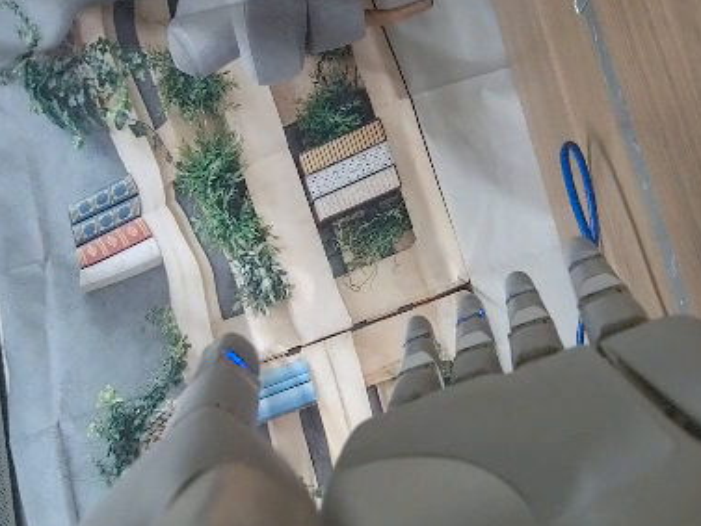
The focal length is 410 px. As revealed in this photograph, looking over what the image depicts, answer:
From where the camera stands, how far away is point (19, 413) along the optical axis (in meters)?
0.724

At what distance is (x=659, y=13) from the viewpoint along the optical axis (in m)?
0.188

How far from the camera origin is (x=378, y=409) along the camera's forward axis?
1.912ft

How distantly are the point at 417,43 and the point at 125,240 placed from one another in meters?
0.541

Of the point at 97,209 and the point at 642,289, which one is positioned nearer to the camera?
the point at 642,289

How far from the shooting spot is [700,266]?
0.202m

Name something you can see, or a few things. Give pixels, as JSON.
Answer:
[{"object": "blue cable", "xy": [579, 192]}]

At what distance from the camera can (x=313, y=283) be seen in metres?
0.620

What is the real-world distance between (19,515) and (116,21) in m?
1.349

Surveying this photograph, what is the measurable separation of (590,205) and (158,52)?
0.631 metres

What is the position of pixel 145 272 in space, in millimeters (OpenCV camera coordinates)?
(-323, 15, 723)

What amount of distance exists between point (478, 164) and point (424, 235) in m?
0.115

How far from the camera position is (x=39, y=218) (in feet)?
2.591

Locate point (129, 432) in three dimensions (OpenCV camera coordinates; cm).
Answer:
(-32.4, 23.4, 66.9)

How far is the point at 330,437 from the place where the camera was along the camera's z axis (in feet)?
2.007

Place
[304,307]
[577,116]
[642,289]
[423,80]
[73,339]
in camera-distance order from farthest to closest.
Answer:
[73,339] → [304,307] → [423,80] → [577,116] → [642,289]

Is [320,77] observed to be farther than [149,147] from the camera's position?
No

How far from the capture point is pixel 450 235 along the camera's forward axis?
563 millimetres
